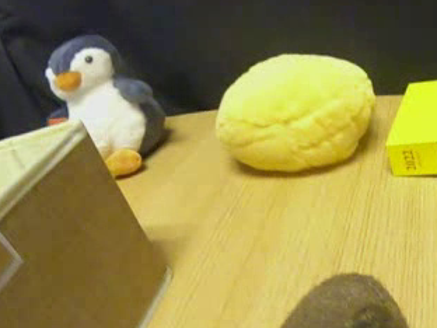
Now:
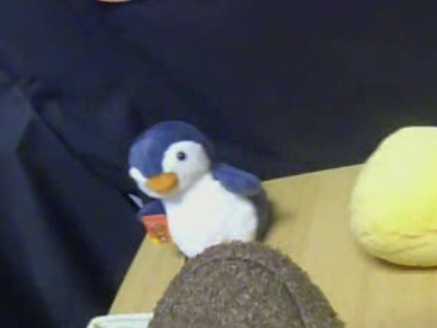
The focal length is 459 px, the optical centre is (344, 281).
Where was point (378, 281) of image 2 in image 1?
[234, 185]
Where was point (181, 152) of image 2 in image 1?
[89, 56]
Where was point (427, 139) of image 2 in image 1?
[304, 57]
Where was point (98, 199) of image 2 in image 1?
hidden
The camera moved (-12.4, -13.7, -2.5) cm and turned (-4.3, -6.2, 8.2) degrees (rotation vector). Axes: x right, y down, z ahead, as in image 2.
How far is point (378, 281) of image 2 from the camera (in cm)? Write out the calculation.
Match in image 1: (234, 185)
Lens distortion: too large to triangulate
Depth by eye ~ 50.0 cm
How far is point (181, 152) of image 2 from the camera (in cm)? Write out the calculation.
Match in image 1: (89, 56)
Lens distortion: too large to triangulate
Depth by eye ~ 46.4 cm
